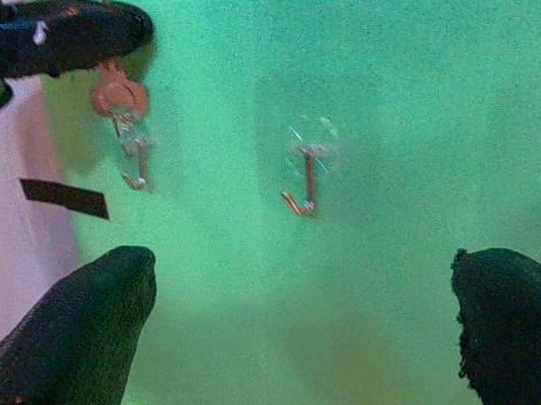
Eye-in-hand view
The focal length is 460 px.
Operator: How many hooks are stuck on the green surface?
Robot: Two hooks
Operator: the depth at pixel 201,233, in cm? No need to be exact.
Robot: 23 cm
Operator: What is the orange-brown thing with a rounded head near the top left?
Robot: It looks like a key hanging from a hook.
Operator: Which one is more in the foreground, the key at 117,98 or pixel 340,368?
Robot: pixel 340,368
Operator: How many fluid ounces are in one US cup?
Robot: 8 fluid ounces
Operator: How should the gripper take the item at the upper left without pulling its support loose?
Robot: Grip it gently and lift it up and off before pulling away from the wall.
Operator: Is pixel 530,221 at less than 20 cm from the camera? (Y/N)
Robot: Y
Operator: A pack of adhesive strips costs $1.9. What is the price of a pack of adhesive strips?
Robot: $1.9
